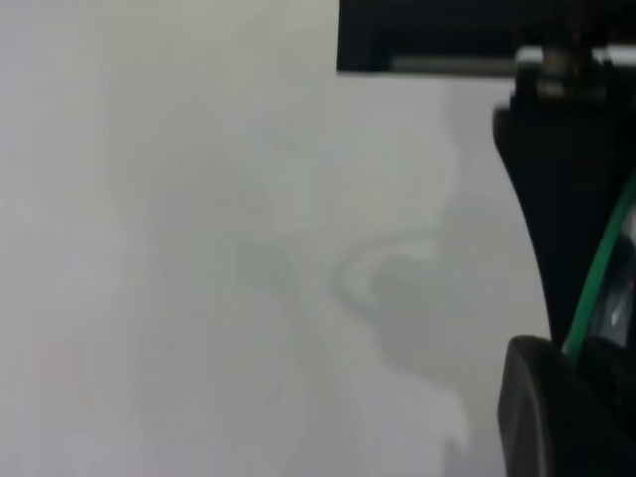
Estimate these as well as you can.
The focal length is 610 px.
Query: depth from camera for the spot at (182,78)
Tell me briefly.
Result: The spot at (182,78) appears at a camera distance of 44.8 cm.
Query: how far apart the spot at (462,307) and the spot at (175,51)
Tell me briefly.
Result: Going straight from the spot at (462,307) to the spot at (175,51) covers 28.5 cm.
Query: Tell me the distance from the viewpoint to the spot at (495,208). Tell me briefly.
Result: The spot at (495,208) has a depth from the camera of 36.2 cm.
